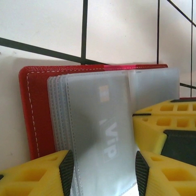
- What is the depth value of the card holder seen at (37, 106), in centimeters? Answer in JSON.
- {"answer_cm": 8.8}
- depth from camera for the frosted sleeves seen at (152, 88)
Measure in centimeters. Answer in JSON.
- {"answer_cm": 15.3}
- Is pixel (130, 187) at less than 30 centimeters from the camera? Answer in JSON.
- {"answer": true}
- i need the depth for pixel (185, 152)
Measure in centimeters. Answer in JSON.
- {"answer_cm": 10.1}
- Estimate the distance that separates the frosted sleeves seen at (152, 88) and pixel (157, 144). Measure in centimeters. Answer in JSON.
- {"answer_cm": 6.2}
